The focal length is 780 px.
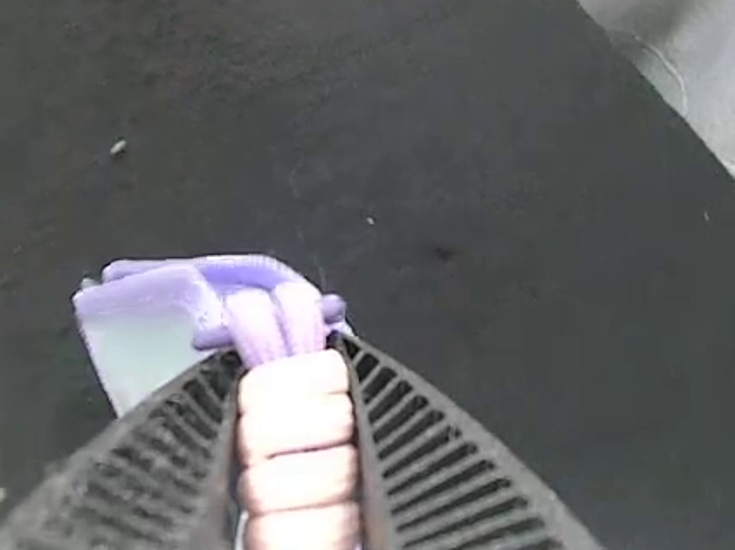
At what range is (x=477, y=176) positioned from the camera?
37.7 cm

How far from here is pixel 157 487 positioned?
9.6 centimetres

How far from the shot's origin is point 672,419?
1.178 feet

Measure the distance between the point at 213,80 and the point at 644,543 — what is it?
28.0cm

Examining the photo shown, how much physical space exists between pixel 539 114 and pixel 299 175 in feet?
0.425

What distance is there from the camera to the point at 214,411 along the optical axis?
0.378 feet

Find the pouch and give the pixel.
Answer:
(152, 319)

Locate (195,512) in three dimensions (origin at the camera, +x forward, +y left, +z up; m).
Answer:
(0.093, 0.020, -0.028)

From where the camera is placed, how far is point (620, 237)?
382 millimetres

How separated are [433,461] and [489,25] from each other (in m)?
0.351

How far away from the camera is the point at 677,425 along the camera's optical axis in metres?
0.359

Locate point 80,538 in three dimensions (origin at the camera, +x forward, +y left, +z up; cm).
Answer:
(8.7, 3.1, -2.9)

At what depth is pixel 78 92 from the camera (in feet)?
1.159

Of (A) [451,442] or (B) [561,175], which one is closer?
(A) [451,442]

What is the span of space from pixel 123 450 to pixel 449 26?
34.7 cm

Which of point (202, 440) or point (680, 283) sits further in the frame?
point (680, 283)

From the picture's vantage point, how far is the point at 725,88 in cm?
54.0

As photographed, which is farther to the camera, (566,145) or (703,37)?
(703,37)
